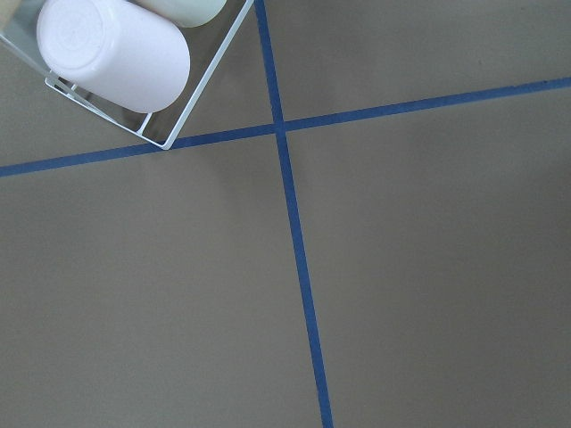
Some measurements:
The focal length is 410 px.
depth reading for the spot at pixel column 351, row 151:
404 mm
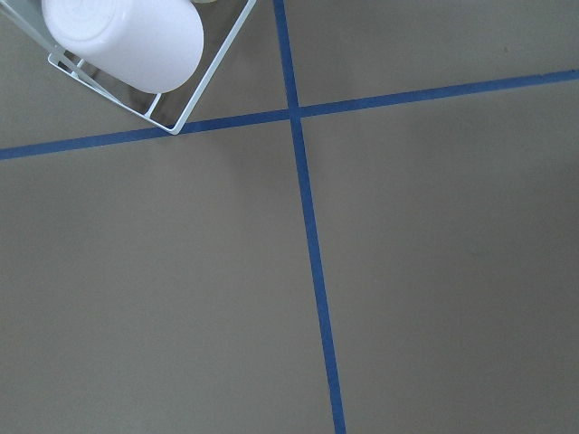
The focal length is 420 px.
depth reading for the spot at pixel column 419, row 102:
392 mm
